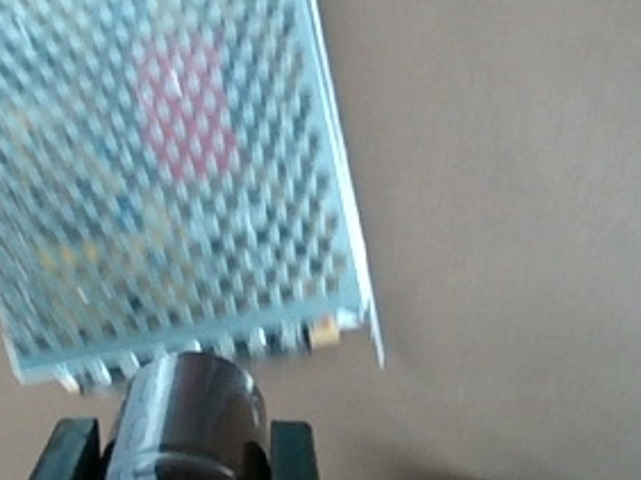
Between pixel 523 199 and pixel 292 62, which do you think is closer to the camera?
pixel 292 62

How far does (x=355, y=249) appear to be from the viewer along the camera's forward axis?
22.3 centimetres

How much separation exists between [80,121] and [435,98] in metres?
0.104

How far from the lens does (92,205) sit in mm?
217

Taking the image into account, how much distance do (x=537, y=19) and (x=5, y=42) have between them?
0.148m

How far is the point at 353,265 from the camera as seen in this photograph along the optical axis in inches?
8.81

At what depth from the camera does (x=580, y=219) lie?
0.885 ft

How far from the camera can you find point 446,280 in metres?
0.270

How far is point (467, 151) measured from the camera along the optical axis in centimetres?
26.2

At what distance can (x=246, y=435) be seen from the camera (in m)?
0.149

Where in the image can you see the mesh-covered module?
(146,153)

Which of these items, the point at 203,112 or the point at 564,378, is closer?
the point at 203,112

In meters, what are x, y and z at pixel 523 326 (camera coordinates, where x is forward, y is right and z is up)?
(0.276, 0.061, -0.026)

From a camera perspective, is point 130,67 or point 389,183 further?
point 389,183

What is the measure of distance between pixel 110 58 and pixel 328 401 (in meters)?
0.127

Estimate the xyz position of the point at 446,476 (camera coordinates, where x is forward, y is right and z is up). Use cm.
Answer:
(28.4, 3.8, -7.3)

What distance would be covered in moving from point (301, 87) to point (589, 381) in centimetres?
13.6

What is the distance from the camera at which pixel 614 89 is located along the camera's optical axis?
0.860 ft
